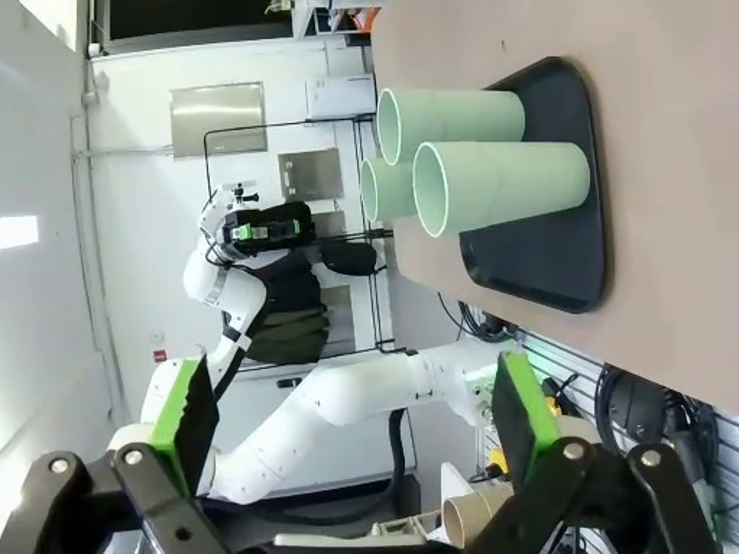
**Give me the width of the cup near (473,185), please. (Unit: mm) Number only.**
74

